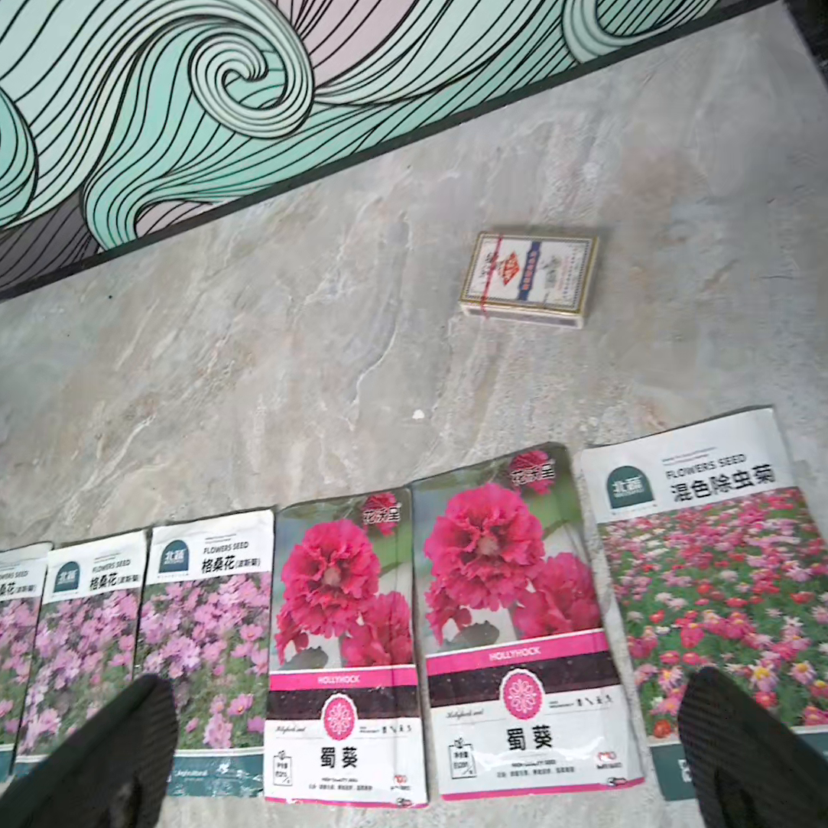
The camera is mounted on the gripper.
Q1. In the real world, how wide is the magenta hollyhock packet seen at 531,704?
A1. approx. 10.8 cm

